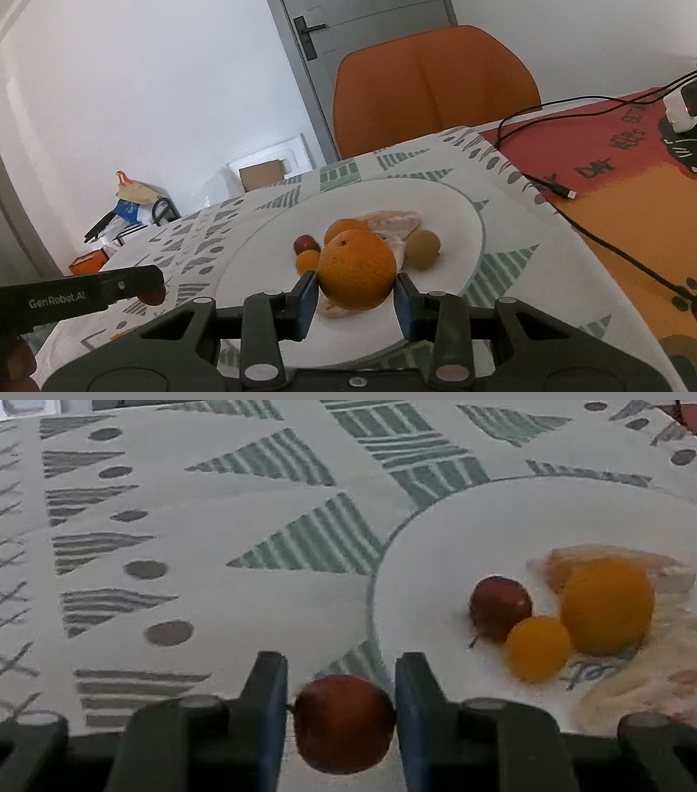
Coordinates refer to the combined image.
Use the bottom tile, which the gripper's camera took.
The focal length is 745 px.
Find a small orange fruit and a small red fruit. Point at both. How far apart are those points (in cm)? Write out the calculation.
Small orange fruit: pixel (538, 648), depth ~ 26.8 cm
Small red fruit: pixel (342, 723), depth ~ 12.9 cm
Gap across the image ~ 7.4 cm
Depth gap = 26.8 - 12.9 = 13.9 cm
Total distance = sqrt(gap across the image**2 + depth gap**2) = sqrt(7.4**2 + 13.9**2) = 15.7 cm
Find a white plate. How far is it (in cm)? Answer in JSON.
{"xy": [453, 548], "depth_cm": 30.8}
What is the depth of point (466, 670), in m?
0.276
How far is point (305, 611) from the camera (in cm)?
30.5
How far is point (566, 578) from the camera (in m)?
0.314
